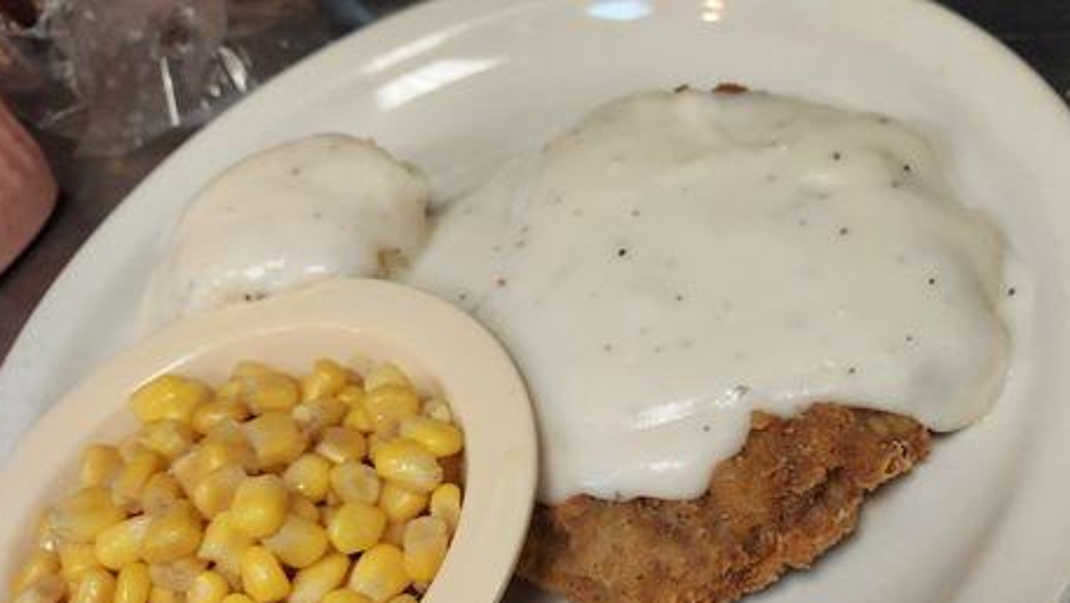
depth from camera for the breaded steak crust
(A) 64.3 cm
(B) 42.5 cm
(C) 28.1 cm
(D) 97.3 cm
B
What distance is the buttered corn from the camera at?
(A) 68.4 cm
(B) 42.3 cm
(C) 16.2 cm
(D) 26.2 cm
B
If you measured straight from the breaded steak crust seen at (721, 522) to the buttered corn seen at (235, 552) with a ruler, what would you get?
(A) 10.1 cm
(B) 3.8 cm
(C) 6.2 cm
A
